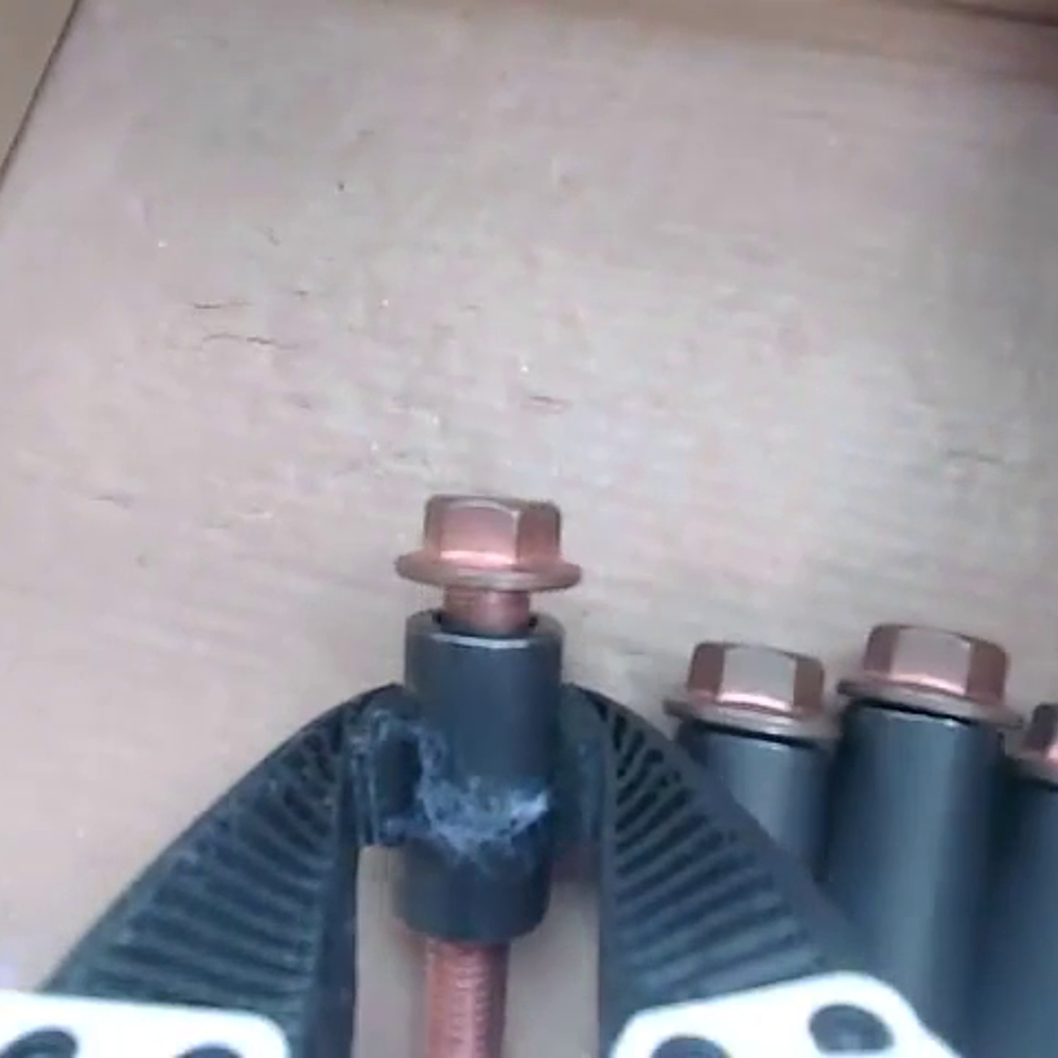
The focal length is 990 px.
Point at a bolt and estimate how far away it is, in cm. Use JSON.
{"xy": [750, 688], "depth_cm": 12.4}
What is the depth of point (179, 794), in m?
0.15
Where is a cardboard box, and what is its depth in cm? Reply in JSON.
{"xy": [854, 307], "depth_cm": 15.3}
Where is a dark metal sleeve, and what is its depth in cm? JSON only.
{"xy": [477, 869], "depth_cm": 11.0}
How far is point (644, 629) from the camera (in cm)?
14.6
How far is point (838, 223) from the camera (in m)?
0.16
